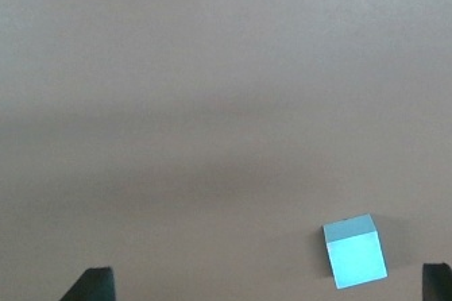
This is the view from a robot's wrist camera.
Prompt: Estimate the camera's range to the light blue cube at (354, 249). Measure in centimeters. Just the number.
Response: 62.0

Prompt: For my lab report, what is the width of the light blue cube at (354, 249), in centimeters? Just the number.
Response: 6.1

